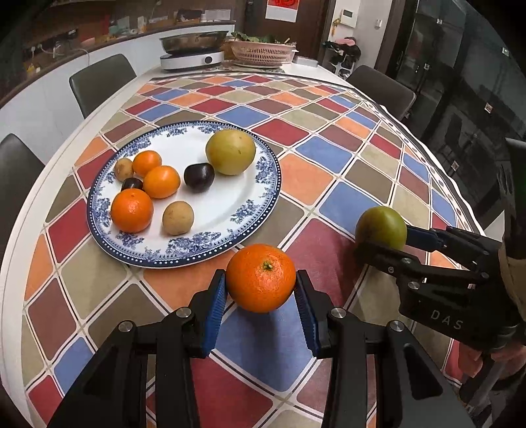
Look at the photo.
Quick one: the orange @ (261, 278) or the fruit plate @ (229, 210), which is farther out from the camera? fruit plate
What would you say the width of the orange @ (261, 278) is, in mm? 37
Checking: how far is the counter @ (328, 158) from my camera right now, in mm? 254
